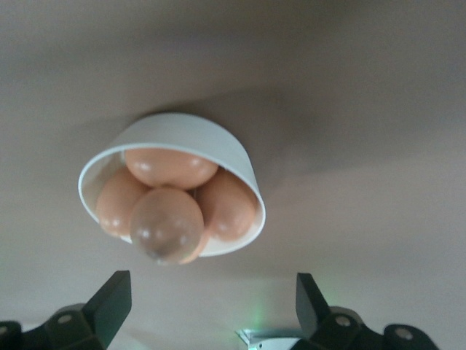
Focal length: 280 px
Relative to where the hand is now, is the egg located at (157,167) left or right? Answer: left
